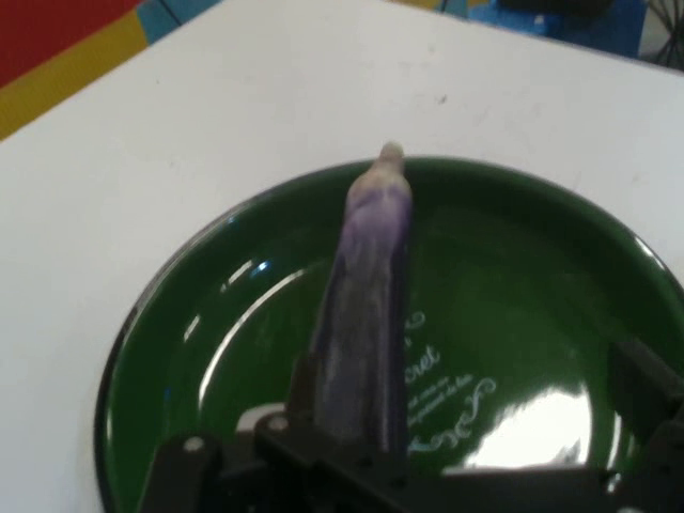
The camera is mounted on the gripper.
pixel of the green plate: (556, 277)
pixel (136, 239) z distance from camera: 13.6 inches
